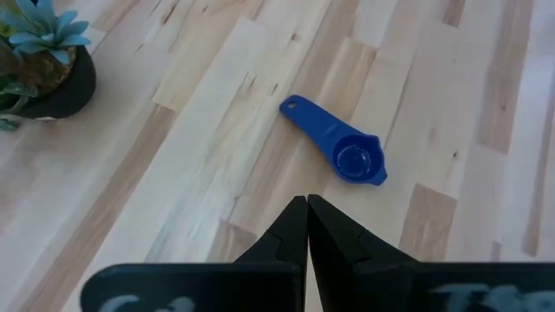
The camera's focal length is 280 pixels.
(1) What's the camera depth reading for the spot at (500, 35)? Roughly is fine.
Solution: 15 inches
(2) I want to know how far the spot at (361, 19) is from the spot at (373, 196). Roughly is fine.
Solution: 9 inches
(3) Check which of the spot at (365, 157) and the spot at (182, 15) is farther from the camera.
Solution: The spot at (182, 15)
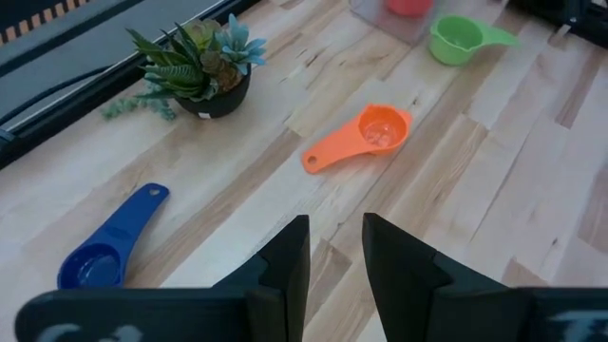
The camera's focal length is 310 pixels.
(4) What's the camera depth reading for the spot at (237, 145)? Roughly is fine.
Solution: 15 inches
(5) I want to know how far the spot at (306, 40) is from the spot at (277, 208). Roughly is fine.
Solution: 11 inches
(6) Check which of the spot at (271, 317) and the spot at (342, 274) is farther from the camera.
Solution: The spot at (342, 274)
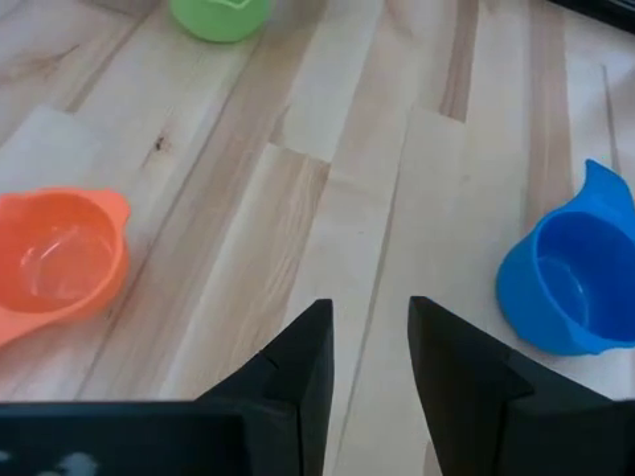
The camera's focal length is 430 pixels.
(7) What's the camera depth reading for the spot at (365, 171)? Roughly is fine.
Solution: 11 inches
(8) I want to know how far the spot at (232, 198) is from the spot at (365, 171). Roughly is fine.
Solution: 4 inches
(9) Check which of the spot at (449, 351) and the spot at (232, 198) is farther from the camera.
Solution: The spot at (232, 198)
